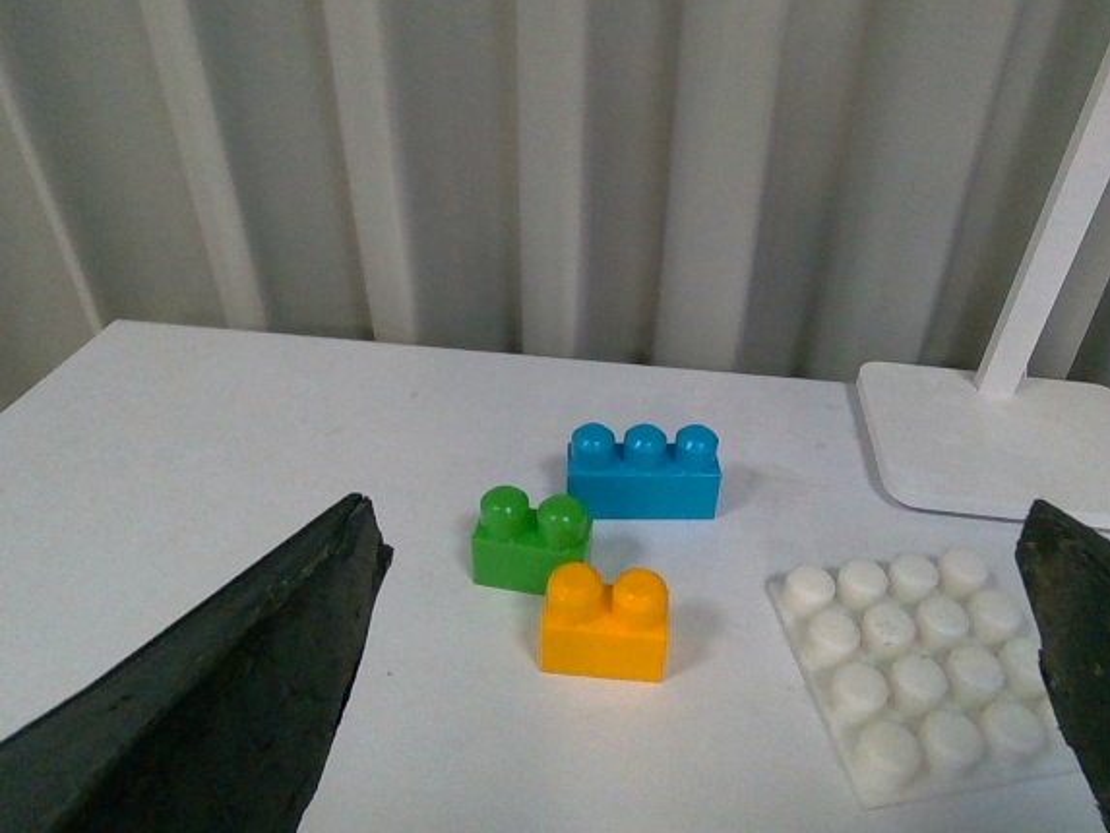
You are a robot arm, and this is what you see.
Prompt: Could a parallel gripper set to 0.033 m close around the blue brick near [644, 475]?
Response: No.

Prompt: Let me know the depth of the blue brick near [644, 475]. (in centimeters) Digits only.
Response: 48.4

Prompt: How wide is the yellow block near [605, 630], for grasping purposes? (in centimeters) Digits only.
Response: 6.4

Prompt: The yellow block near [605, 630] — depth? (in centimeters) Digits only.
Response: 38.5

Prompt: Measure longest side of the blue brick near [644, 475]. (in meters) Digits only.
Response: 0.096

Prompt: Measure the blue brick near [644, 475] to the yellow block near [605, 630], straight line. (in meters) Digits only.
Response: 0.120

